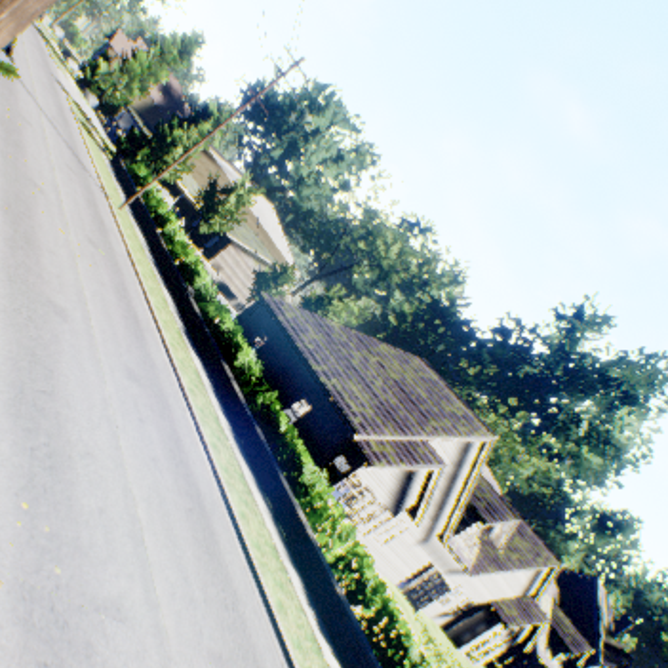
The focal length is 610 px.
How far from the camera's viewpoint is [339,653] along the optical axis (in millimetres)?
15091

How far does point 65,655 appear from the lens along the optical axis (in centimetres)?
625

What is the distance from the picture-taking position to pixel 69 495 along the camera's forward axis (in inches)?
334

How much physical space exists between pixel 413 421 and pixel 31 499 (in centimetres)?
1882

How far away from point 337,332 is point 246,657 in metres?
20.1

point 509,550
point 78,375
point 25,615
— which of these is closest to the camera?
point 25,615

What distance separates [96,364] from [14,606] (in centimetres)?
774

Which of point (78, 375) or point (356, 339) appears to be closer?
point (78, 375)

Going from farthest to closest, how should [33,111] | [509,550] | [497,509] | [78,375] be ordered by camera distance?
[509,550]
[497,509]
[33,111]
[78,375]

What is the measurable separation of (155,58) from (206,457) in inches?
2468

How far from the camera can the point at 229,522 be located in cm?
1442

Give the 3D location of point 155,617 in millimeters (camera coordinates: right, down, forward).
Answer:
(-2655, 4198, 8468)

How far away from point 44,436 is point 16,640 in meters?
3.81

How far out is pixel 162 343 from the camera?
2050 centimetres

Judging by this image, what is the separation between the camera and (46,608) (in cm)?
646

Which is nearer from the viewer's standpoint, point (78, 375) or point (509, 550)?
point (78, 375)

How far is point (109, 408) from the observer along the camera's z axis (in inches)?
479

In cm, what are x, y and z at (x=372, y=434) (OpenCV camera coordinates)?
(125, 381, 2293)

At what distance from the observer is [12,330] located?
1040 cm

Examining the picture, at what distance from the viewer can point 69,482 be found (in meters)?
8.73

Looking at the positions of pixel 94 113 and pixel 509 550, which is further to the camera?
pixel 94 113

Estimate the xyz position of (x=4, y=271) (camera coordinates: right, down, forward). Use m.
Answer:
(-6.91, -1.31, 11.89)

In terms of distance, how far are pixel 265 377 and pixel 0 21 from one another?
24.9 m
